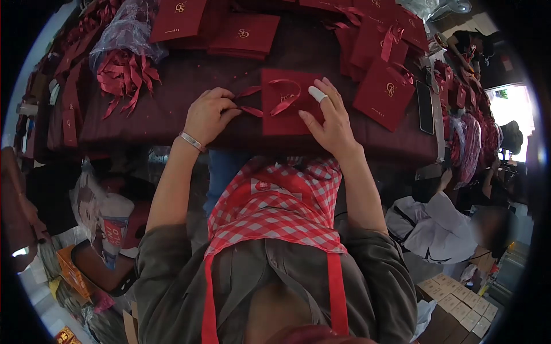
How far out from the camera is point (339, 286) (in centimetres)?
16.9

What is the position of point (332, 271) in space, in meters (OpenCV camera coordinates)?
(0.078, 0.121, 0.188)

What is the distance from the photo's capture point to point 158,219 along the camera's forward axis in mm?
272

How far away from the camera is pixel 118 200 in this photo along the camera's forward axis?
46.5 cm

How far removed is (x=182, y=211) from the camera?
11.78 inches

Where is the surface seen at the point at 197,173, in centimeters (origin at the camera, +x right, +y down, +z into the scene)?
(-54.5, -0.9, 124.2)

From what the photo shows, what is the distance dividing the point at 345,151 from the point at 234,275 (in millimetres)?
266

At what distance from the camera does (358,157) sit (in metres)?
0.300

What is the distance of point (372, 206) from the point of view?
11.78 inches

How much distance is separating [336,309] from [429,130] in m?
0.539

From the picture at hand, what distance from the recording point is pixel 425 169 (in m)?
0.635

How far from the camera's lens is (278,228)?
0.235 metres

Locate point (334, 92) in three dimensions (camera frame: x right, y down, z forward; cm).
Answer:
(11.9, -15.4, 28.5)

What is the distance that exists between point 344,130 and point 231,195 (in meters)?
0.307

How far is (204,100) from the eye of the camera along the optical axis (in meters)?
0.276

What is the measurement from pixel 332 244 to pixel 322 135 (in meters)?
0.184

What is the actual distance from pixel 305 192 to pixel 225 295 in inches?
14.89

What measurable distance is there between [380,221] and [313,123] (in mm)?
240
